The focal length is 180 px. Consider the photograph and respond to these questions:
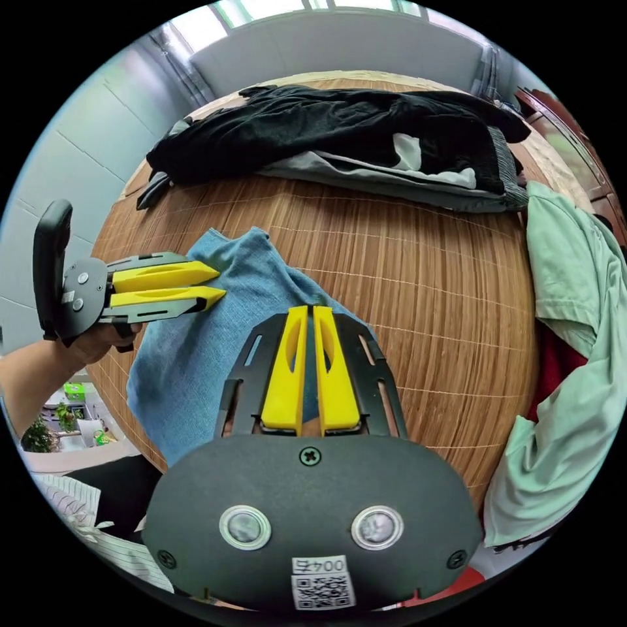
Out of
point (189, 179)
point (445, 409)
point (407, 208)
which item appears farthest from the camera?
point (189, 179)

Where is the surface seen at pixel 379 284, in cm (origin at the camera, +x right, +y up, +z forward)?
(8.1, 4.1, 21.7)

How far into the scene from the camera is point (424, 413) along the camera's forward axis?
18.0 centimetres

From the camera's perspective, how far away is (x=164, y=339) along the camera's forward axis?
21.0 centimetres

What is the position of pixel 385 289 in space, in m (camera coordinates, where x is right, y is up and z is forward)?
(0.087, 0.035, 0.215)

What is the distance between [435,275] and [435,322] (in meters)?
0.063

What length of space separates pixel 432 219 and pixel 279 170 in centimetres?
26.1

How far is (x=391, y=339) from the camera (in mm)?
203

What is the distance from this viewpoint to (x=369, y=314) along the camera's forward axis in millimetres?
213

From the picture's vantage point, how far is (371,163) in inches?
7.98

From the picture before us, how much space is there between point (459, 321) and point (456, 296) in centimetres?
3.3

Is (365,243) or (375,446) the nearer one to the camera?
(375,446)

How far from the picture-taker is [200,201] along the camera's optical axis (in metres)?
0.309

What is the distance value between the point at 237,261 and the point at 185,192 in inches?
14.66

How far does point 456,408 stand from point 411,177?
30.9 centimetres

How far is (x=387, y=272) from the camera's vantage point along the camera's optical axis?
0.217 m

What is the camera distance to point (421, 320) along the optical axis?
199mm

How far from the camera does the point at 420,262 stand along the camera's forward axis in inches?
8.29

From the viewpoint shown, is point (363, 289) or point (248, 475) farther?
point (363, 289)

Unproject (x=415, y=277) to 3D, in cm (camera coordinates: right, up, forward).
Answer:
(12.8, 5.1, 20.9)

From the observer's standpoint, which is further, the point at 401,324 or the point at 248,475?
the point at 401,324

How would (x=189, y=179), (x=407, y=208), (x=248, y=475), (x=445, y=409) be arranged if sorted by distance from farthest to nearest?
1. (x=189, y=179)
2. (x=407, y=208)
3. (x=445, y=409)
4. (x=248, y=475)

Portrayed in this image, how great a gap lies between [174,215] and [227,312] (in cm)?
36.2
